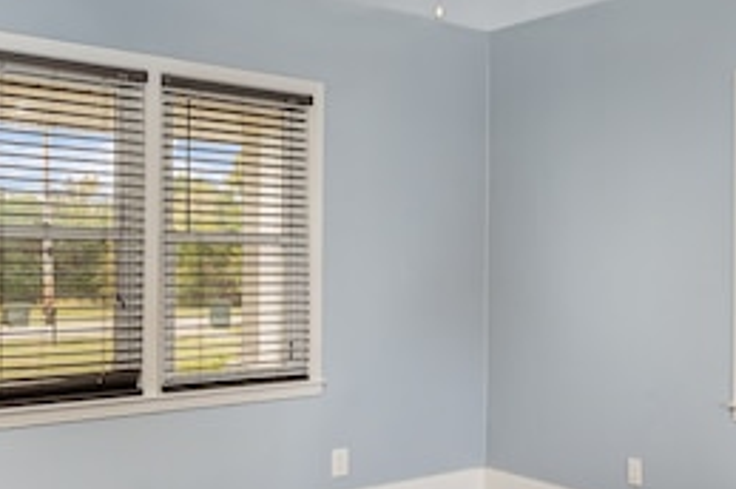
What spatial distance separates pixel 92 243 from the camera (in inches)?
150

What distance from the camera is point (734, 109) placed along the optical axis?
11.8ft

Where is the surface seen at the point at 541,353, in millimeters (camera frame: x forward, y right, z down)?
(4502, 881, 555)

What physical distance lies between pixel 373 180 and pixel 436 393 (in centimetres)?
113

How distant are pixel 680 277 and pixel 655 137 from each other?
64 centimetres

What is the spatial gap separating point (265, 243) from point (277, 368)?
0.57 m

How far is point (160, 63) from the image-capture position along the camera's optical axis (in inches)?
156

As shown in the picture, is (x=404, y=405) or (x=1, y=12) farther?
(x=404, y=405)

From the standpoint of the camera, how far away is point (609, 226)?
13.7 ft

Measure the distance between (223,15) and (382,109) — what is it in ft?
2.82

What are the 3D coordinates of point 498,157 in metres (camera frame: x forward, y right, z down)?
(4.85, 0.71, -0.45)

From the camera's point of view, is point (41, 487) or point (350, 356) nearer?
point (41, 487)

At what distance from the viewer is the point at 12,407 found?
3.59 meters

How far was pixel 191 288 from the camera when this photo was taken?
405 centimetres

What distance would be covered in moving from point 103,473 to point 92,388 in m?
0.35

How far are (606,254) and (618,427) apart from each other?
814mm

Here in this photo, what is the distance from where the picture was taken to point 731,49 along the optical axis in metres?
3.64

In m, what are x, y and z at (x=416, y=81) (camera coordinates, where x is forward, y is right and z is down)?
(4.68, 0.26, -0.81)

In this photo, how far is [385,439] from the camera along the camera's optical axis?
4.49 m

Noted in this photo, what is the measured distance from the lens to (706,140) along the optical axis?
12.2ft

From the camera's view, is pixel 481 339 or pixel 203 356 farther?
pixel 481 339
